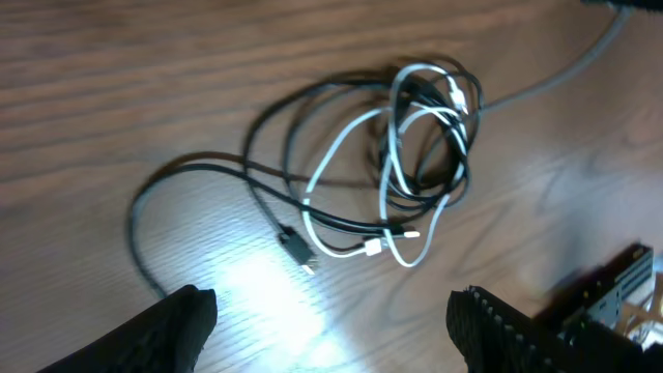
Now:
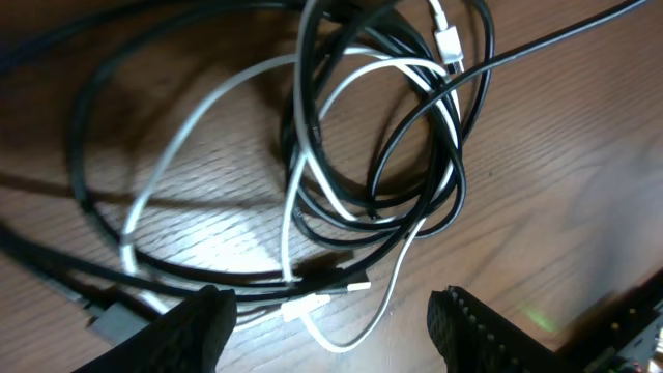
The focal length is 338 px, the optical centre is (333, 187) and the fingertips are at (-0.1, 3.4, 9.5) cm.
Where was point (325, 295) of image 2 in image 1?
[392, 239]
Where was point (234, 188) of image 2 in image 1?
[349, 176]
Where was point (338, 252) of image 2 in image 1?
[398, 216]
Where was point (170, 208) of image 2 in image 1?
[321, 184]
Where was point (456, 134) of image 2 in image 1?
[464, 147]
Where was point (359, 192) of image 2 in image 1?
[411, 180]
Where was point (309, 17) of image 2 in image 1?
[398, 88]
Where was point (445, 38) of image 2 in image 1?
[456, 96]
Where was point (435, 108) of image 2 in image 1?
[452, 134]
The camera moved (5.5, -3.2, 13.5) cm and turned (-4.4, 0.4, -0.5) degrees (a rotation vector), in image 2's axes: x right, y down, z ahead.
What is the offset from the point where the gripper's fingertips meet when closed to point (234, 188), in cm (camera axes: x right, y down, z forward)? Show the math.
In image 1: (349, 176)
Lens distortion: small
Without the rotation = (349, 176) rotated by (4.4, -0.4, 0.5) degrees = (347, 150)
Shift in x = 347 - 234 = 113 px
Pixels from centre = 347 - 333 = 14 px
Depth = (focal length · move right - pixels from centre · move ahead) / shift = (338 · 5.5 - 14 · 13.5) / 113 = (1859 - 189) / 113 = 1670 / 113 = 14.8 cm
Right of the camera = (x - centre x) · depth / focal length = (234 - 333) · 14.8 / 338 = -4.3 cm
Down from the camera = (y - centre y) · depth / focal length = (188 - 187) · 14.8 / 338 = 0.0 cm
From the fingertips = (right, down, depth) - fingertips = (-4.3, 0.0, 14.8) - (-0.1, 3.4, 9.5) = (-4.2, -3.4, 5.3) cm
Would the fingertips close on that exact spot? no
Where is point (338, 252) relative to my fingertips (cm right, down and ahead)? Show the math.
In image 1: (398, 216)
Lens distortion: small
Without the rotation = (398, 216) rotated by (4.4, -0.4, 0.5) degrees = (395, 191)
Shift in y = 191 - 252 = -61 px
Pixels from centre = 191 - 187 = 4 px
Depth = (focal length · move down - pixels from centre · move ahead) / shift = (338 · (-3.2) - 4 · 13.5) / (-61) = (-1081.6 - 54) / (-61) = -1135.6 / (-61) = 18.6 cm
Right of the camera = (x - centre x) · depth / focal length = (338 - 333) · 18.6 / 338 = 0.3 cm
Down from the camera = (y - centre y) · depth / focal length = (252 - 187) · 18.6 / 338 = 3.6 cm
From the fingertips = (right, down, depth) - fingertips = (0.3, 3.6, 18.6) - (-0.1, 3.4, 9.5) = (0.4, 0.2, 9.1) cm
Would the fingertips close on that exact spot? no
